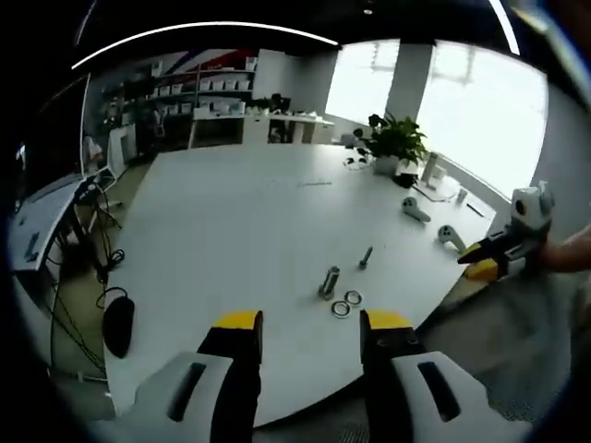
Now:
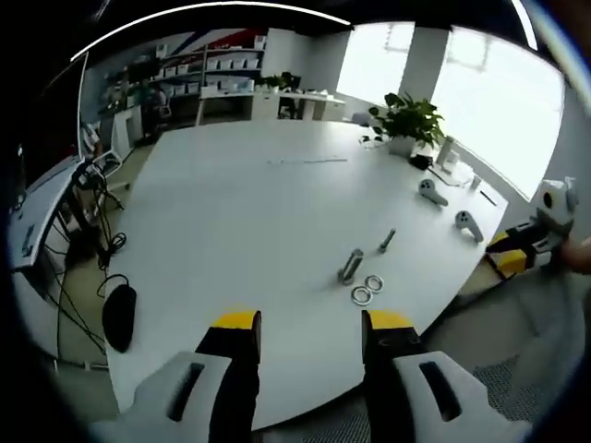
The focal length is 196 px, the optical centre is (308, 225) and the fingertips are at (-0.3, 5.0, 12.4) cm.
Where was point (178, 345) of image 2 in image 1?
[177, 348]
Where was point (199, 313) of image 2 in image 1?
[194, 322]
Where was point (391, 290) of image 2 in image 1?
[372, 303]
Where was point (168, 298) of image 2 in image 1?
[165, 309]
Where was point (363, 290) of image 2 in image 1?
[343, 304]
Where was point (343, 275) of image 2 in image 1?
[324, 290]
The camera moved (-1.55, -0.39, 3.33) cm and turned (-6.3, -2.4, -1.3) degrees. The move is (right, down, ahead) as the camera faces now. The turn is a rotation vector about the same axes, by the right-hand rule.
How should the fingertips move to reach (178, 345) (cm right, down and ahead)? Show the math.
Same point in image 1: (177, 348)
Lens distortion: too large to triangulate
Estimated depth ~ 18.4 cm
Right of the camera ~ -17.6 cm
Down from the camera ~ 16.3 cm
Offset = (right, down, depth) - fingertips = (-17.6, 16.3, 18.4) - (-0.3, 5.0, 12.4) = (-17.3, 11.3, 6.0) cm
If I closed now, would that point be between the fingertips? no
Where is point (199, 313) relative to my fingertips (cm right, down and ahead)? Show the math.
Same point in image 1: (194, 322)
Lens distortion: too large to triangulate
Estimated depth ~ 22.9 cm
Right of the camera ~ -15.6 cm
Down from the camera ~ 12.6 cm
Offset = (right, down, depth) - fingertips = (-15.6, 12.6, 22.9) - (-0.3, 5.0, 12.4) = (-15.3, 7.6, 10.5) cm
If I closed now, would that point be between the fingertips? no
